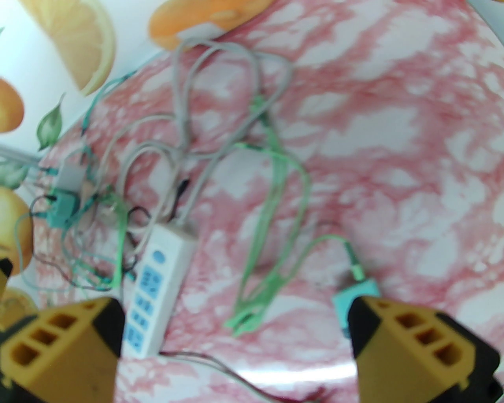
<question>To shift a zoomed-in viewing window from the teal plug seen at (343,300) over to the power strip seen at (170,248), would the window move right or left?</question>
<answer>Left.</answer>
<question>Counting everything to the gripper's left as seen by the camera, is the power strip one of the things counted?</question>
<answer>Yes.</answer>
